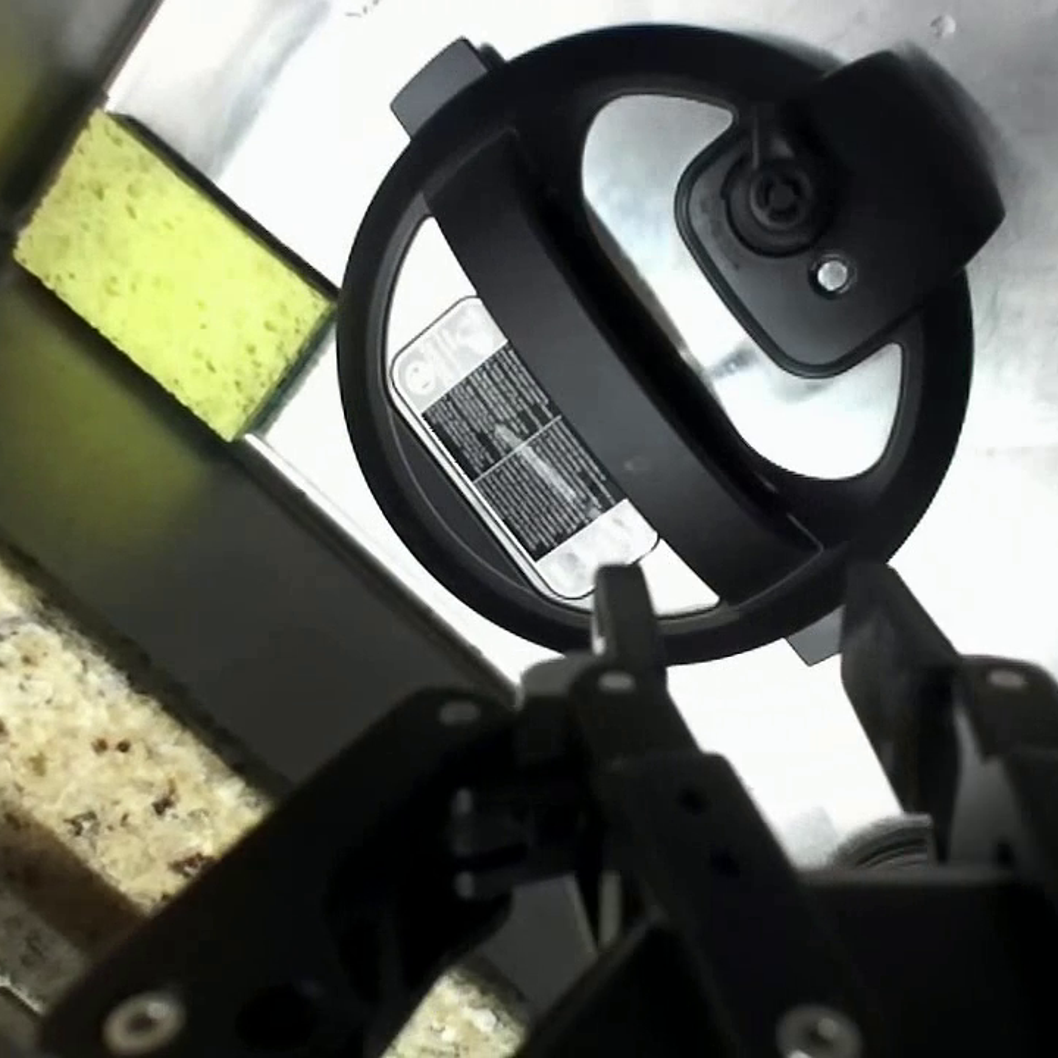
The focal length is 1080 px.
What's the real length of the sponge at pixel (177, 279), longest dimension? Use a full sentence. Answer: The estimated length of the sponge at pixel (177, 279) is 4.7 inches.
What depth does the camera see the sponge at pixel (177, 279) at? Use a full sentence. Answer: From where the picture was taken, the sponge at pixel (177, 279) is about 16.5 inches away.
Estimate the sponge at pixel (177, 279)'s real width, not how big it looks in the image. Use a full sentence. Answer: The span of the sponge at pixel (177, 279) from edge to edge is 2.8 inches.
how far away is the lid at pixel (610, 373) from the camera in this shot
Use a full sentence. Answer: In this image, the depth of the lid at pixel (610, 373) is roughly 12.2 inches.
